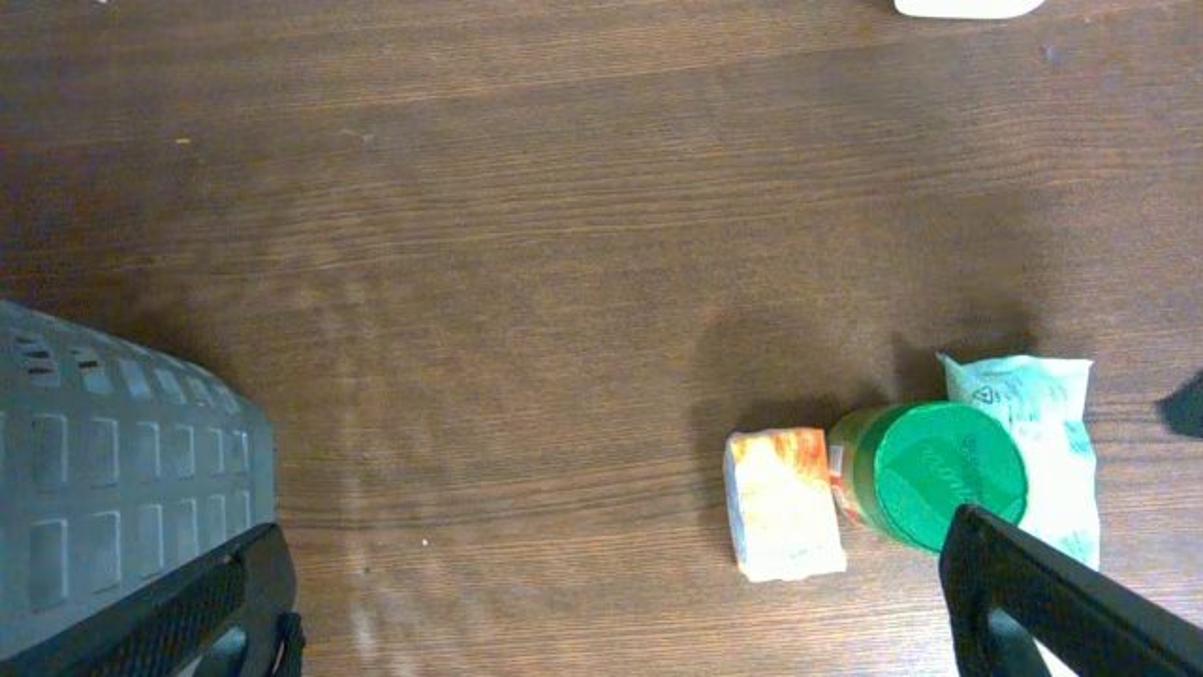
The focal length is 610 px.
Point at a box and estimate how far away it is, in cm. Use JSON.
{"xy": [786, 503], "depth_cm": 31.9}
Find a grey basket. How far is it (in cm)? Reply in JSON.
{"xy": [94, 452], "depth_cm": 21.8}
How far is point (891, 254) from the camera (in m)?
0.37
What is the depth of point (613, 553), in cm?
34.7
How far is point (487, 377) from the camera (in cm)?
36.9
